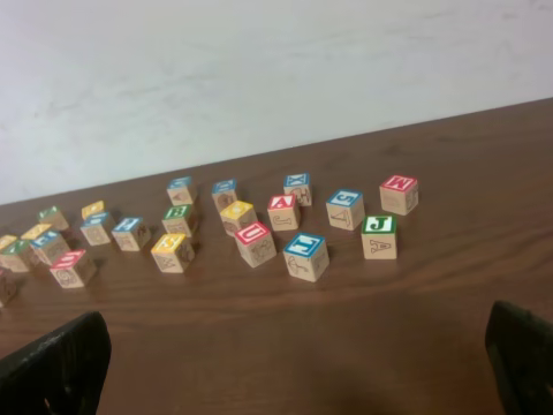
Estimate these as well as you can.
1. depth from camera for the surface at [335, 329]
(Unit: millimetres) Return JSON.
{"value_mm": 296}
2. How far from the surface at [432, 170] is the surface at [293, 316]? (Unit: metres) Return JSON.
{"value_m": 0.269}
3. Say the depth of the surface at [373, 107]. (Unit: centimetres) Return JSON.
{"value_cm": 58.3}
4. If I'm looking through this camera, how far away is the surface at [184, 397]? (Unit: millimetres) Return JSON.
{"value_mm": 279}
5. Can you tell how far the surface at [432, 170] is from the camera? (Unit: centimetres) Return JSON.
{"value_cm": 46.0}
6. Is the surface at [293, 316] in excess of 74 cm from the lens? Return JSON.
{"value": false}
